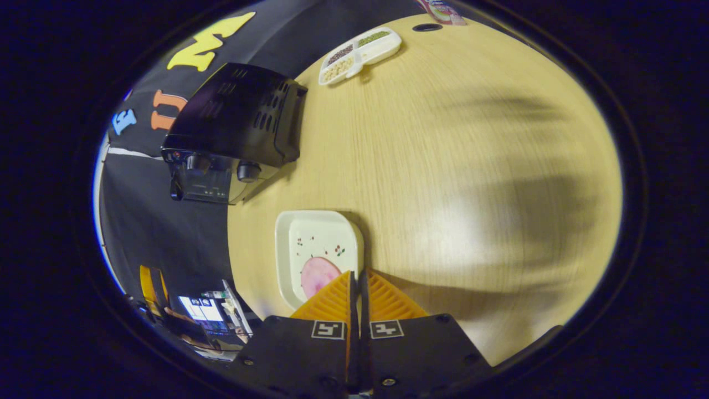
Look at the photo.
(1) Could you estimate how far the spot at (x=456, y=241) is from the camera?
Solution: roughly 10.2 cm
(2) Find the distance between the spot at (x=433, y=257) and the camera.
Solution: roughly 11.1 cm
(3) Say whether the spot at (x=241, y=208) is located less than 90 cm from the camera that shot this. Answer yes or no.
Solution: yes
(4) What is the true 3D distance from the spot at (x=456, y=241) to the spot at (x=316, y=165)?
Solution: roughly 18.0 cm
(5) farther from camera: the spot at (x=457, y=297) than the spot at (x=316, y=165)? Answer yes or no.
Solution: no
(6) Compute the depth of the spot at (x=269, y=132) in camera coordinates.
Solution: roughly 21.1 cm
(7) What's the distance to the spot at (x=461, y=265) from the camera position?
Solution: roughly 9.7 cm
